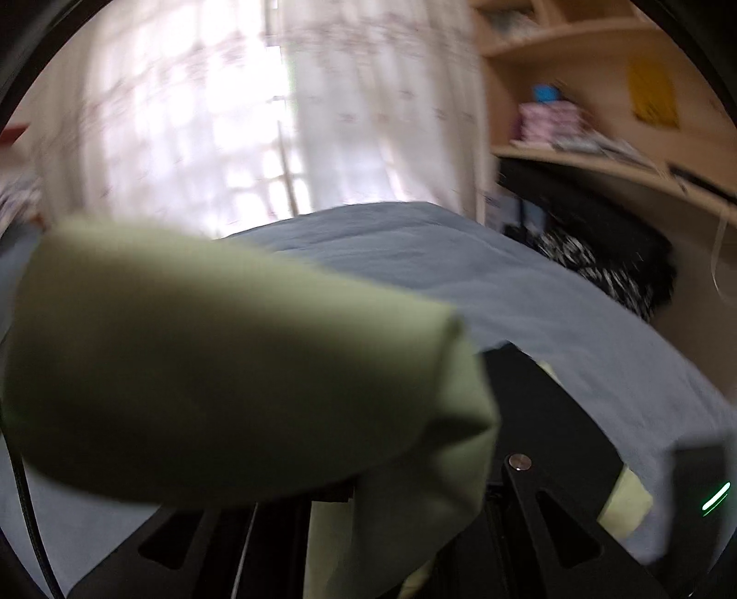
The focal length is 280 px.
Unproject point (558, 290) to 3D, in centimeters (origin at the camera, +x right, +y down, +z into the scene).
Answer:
(33.1, -3.8, 40.9)

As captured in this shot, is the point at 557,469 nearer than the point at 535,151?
Yes

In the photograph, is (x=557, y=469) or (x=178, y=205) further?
(x=178, y=205)

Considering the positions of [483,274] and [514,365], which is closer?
[514,365]

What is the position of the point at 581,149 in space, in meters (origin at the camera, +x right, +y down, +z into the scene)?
(0.615, -0.470, 0.535)

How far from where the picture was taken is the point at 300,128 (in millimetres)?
949

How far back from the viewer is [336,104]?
0.92 meters

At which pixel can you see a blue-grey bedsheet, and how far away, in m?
(461, 277), 0.479 m

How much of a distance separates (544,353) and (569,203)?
0.69 m

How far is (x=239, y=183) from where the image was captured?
1.02 meters

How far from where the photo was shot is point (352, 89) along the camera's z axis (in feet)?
2.92

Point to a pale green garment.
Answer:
(231, 369)

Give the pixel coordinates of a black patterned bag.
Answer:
[599,272]

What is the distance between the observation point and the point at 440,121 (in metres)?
0.93

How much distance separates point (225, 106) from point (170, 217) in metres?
0.54

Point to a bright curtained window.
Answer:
[277,115]

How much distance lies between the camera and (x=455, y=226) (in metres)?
0.72

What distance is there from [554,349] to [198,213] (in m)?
1.30

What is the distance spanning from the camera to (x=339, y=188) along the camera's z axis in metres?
1.12

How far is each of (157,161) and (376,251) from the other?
108.6 centimetres

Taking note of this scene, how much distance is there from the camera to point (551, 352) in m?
0.30
